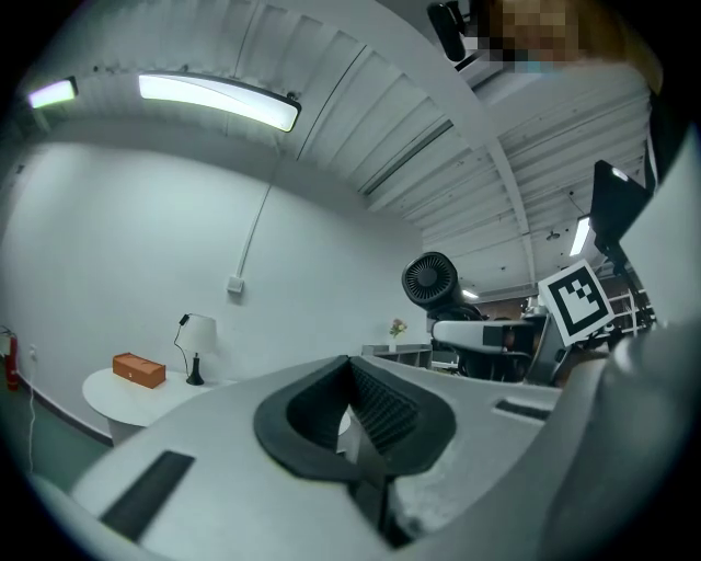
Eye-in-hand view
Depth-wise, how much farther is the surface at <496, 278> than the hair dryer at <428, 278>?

about 3.7 m

